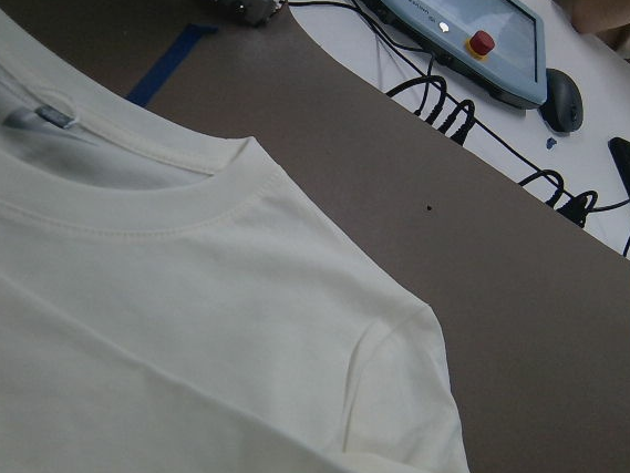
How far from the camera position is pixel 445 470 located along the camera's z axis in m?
0.252

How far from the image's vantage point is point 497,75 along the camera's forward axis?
0.628 metres

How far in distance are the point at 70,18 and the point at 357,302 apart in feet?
0.702

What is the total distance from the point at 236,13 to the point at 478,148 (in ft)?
1.172

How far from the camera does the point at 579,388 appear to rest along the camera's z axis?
334mm

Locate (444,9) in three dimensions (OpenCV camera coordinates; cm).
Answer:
(16.4, -28.7, 64.3)

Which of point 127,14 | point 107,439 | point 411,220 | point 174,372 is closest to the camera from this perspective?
point 107,439

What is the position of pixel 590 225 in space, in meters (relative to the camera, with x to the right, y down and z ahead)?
(0.343, -0.014, 0.629)

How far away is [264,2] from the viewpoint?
31.6 centimetres

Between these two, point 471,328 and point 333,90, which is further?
point 333,90

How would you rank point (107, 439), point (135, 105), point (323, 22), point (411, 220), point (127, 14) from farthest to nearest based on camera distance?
point (323, 22) → point (411, 220) → point (127, 14) → point (135, 105) → point (107, 439)

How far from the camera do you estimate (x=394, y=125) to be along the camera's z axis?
0.365 meters

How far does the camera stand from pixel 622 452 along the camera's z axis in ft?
1.071

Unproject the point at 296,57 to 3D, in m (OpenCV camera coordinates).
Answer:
(-0.013, -0.121, 0.344)

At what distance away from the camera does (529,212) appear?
398mm

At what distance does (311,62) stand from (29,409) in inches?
10.39

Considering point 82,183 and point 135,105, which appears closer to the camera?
point 82,183

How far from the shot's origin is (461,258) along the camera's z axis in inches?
13.19

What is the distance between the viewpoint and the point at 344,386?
25.0cm

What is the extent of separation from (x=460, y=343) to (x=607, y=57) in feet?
2.867

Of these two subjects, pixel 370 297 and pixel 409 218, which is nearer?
pixel 370 297

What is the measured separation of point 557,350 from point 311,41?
0.885ft

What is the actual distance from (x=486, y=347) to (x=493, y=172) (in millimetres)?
151
